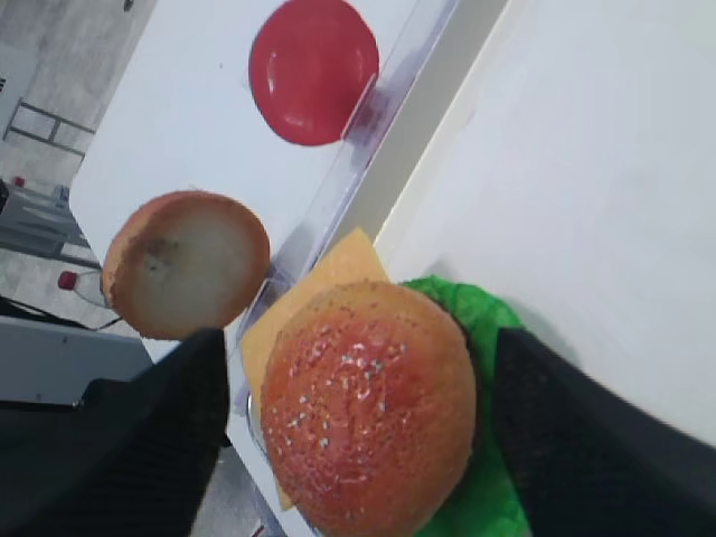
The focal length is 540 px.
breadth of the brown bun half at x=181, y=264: 92 mm
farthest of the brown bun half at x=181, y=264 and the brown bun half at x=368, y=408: the brown bun half at x=181, y=264
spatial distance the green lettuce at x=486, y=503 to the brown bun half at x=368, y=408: 68 mm
